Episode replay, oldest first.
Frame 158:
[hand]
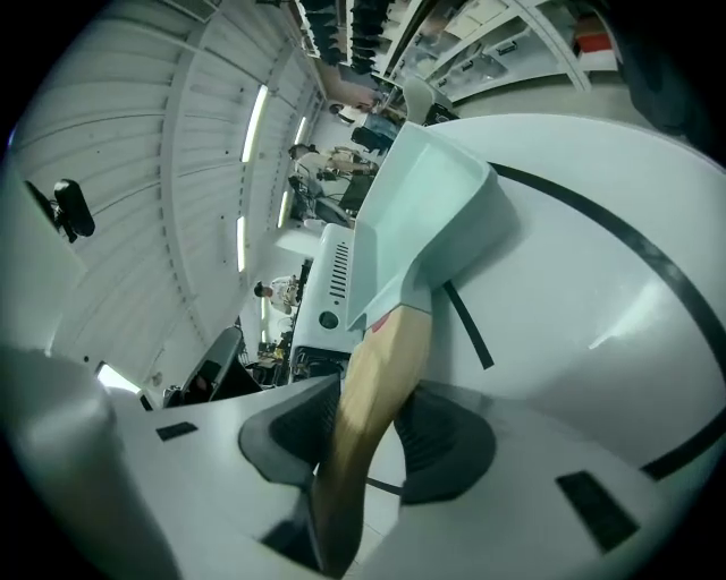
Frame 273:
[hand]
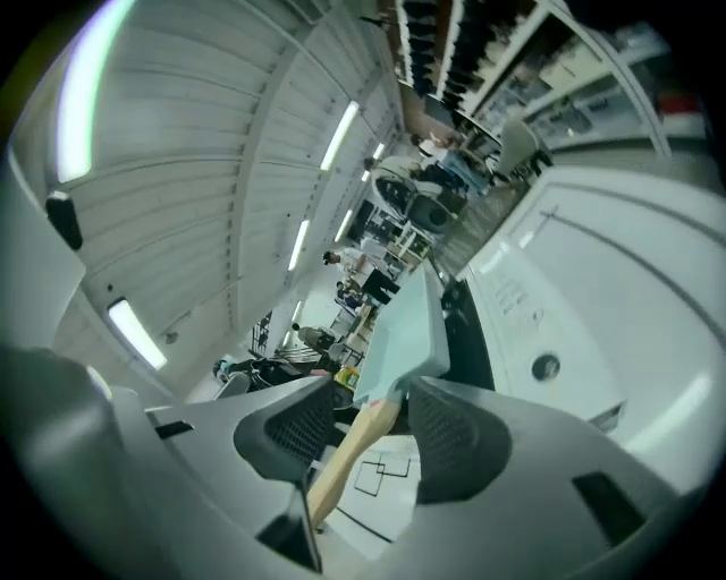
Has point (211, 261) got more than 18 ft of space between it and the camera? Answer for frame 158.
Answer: no
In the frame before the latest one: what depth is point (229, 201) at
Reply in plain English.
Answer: Roughly 8.7 ft from the viewpoint.
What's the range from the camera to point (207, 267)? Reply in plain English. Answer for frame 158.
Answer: 8.4 ft.
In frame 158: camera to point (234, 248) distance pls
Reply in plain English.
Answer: About 11.4 ft.
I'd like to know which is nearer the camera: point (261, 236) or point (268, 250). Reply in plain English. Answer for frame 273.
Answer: Point (261, 236).
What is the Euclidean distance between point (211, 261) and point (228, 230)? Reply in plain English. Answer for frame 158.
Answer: My estimate is 2.6 ft.
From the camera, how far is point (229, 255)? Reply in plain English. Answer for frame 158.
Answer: It's about 10.9 ft away.
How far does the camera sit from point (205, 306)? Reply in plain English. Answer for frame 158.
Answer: I'd estimate 9.0 ft.
